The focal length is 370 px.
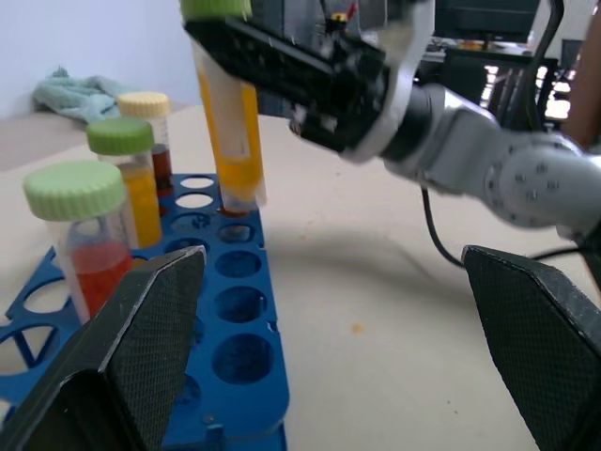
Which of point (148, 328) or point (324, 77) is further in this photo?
point (324, 77)

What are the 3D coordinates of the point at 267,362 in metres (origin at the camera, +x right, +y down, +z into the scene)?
(-0.016, 0.064, 0.171)

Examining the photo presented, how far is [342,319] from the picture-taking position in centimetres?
24.9

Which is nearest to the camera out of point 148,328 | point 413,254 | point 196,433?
point 148,328

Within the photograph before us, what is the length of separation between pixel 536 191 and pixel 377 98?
111mm

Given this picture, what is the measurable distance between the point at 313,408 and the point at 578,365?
0.512ft

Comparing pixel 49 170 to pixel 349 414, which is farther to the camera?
pixel 349 414

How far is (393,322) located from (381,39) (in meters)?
0.177

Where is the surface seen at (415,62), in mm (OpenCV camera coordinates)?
(65, -91, 208)

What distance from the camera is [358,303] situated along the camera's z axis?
26.4cm

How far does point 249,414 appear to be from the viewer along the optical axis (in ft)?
0.467

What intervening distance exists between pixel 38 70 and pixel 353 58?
0.660 metres

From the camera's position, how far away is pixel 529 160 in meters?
0.218

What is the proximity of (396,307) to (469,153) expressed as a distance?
0.114 meters

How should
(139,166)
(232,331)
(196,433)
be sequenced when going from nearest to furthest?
1. (196,433)
2. (232,331)
3. (139,166)

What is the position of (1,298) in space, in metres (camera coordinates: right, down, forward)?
(-0.200, 0.050, 0.245)

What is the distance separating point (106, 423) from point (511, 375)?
0.080m

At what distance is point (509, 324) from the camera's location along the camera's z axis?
3.14 inches

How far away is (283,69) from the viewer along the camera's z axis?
192 mm

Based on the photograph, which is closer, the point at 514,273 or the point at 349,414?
the point at 514,273

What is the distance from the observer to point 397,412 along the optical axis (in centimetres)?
19.3

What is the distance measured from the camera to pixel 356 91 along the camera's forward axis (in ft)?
0.665

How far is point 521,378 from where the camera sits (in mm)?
76
